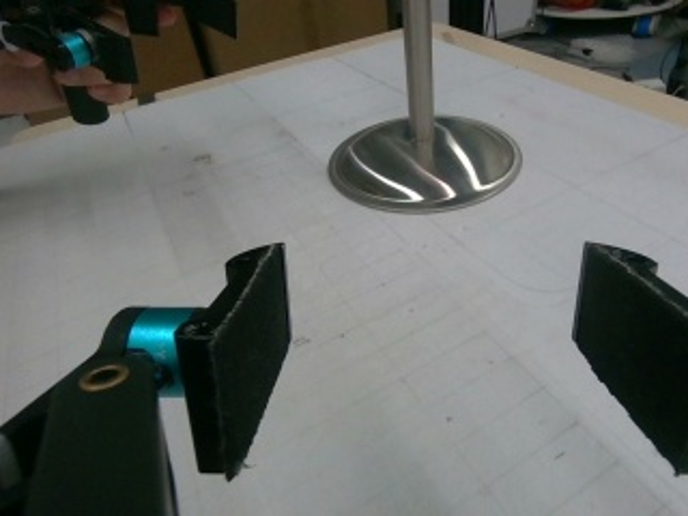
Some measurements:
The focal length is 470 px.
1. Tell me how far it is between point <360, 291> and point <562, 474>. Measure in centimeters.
Around 13.3 centimeters
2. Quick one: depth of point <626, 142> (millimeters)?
Around 341 millimeters
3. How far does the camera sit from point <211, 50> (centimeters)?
Around 169.0 centimeters
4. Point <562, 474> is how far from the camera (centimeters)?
Around 16.8 centimeters
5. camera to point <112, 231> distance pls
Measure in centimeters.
Around 34.7 centimeters
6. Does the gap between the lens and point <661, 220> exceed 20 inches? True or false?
False
